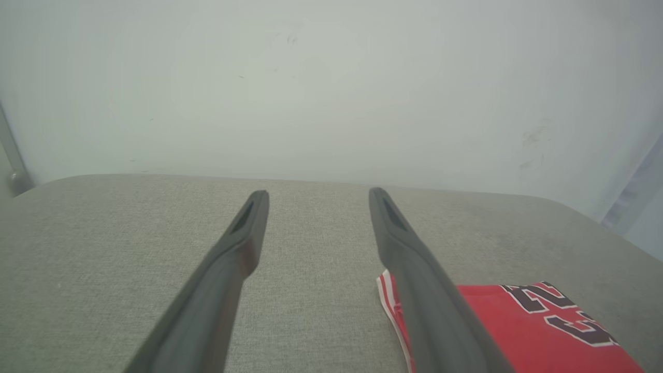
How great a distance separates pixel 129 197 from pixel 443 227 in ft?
1.59

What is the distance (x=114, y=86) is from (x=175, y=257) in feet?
1.69

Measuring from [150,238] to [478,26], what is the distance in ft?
2.54

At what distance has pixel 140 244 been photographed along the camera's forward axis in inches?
11.18

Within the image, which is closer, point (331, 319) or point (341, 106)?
point (331, 319)

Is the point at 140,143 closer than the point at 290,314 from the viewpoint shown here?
No

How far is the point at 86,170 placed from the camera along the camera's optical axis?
0.63 m

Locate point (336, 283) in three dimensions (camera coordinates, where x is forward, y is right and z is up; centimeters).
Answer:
(27.2, 0.6, -11.3)

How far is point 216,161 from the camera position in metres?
0.66

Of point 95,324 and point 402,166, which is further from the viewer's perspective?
point 402,166

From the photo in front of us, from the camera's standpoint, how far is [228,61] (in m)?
0.56

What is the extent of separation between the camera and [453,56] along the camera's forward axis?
0.62 m

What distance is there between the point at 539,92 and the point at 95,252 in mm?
995

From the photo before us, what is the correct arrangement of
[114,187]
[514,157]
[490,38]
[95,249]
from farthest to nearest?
[514,157]
[490,38]
[114,187]
[95,249]

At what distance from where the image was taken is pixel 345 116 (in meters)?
0.65

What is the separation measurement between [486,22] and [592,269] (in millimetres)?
562

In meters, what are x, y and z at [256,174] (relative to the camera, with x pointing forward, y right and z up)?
(0.684, -0.201, 0.011)

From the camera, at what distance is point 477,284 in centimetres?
29.5

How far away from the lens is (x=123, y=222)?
1.031 feet

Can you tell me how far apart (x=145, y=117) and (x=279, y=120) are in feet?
1.03

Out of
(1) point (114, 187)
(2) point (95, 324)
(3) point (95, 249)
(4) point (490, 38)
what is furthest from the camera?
(4) point (490, 38)

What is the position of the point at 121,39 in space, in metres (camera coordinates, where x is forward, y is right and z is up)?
(0.516, -0.443, 0.293)

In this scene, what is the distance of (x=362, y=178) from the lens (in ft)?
2.39
